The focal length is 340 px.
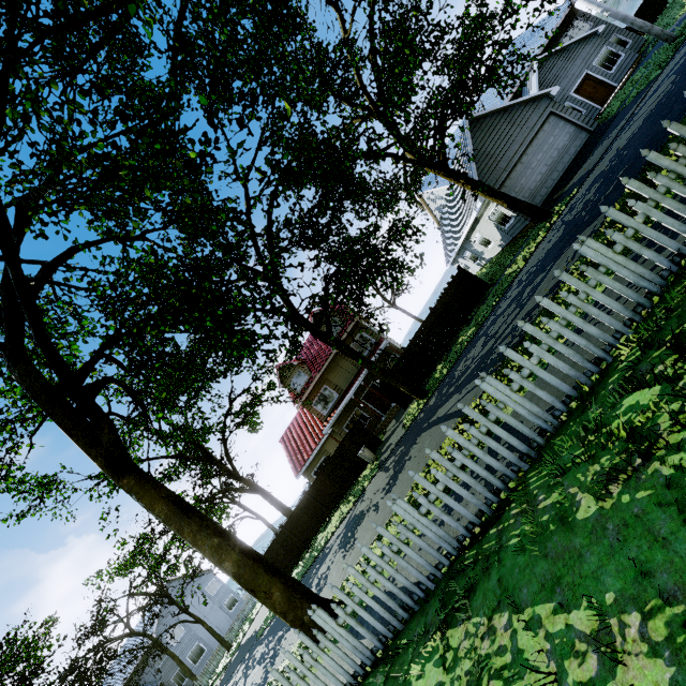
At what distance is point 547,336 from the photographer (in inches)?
165

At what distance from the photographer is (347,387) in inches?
1017

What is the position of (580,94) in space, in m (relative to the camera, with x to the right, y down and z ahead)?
(15.77, -16.48, 22.78)

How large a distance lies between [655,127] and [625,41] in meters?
25.1

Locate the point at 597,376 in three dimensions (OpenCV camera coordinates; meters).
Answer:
(3.06, 0.41, 4.12)

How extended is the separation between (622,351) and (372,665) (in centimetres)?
517

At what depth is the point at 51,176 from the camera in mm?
8828

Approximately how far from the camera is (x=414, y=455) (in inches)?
444

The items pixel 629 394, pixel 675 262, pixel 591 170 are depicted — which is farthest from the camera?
pixel 591 170

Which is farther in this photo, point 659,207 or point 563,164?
point 563,164

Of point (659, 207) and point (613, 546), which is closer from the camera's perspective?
point (613, 546)

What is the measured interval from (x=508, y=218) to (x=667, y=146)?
13306 mm

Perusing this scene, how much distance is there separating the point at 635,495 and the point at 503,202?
1704 centimetres

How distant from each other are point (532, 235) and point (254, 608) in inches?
1415

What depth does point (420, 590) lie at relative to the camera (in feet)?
14.9

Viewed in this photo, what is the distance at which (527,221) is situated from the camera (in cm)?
1891

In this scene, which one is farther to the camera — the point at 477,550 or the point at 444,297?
the point at 444,297

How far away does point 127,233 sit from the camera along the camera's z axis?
27.8 feet

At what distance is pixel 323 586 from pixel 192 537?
5.65 m

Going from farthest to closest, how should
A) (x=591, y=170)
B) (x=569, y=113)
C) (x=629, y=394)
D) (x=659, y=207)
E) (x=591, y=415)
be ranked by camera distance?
(x=569, y=113), (x=591, y=170), (x=659, y=207), (x=591, y=415), (x=629, y=394)

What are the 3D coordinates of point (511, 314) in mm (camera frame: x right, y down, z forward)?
(5460, -919, 11094)

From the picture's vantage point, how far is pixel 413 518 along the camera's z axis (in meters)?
4.54

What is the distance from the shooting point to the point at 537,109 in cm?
1872
